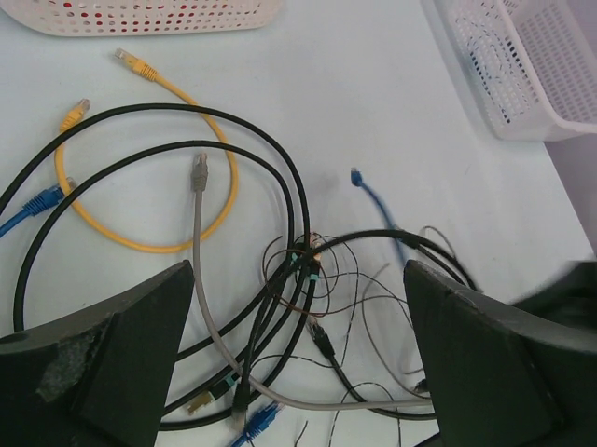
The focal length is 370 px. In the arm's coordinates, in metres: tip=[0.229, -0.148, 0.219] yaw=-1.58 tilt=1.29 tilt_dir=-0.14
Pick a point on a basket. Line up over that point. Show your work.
Basket: at (59, 18)
Spot straight below the gripper: (207, 322)
Offset right in the picture ≈ -0.159 m
Offset up in the picture ≈ 0.258 m
Picture right, in the arm's axes = (cos(yaw), sin(yaw)) = (cos(-1.58), sin(-1.58)) = (-0.009, -1.000)
Picture up, in the arm's axes = (-sin(yaw), cos(yaw)) = (1.000, -0.009)
Move = offset right * picture right + offset up * picture up = -0.159 * (-0.009, -1.000) + 0.258 * (1.000, -0.009) = (0.259, 0.157) m
New position = tip + move = (0.229, -0.148) + (0.259, 0.157) = (0.488, 0.009) m
Length of the move = sqrt(0.259^2 + 0.157^2) = 0.303 m
Lined up before moving (within 0.02 m)? 0.303 >= 0.02, so no
